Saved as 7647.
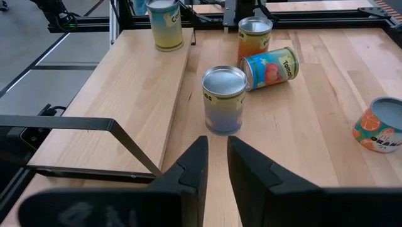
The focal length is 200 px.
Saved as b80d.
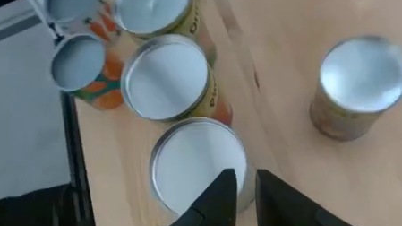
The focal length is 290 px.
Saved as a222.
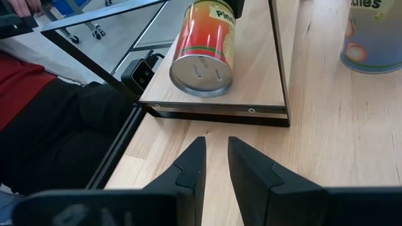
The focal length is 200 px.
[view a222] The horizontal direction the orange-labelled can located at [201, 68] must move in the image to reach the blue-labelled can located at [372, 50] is right.
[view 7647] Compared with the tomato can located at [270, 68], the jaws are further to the left in the image.
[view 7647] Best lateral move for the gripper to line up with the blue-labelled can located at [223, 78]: right.
